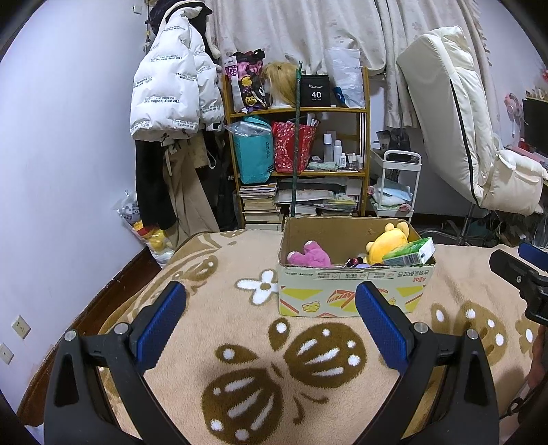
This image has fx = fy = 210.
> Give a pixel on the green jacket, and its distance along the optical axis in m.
This photo doesn't show any green jacket.
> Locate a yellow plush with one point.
(386, 243)
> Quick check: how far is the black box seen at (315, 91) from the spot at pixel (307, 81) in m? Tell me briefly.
Around 0.064 m, point to point.
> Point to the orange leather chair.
I can't answer that: there isn't an orange leather chair in the photo.
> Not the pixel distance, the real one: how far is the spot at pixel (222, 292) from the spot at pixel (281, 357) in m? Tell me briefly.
Looks like 0.174 m.
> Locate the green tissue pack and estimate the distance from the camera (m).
(409, 253), 0.251 m
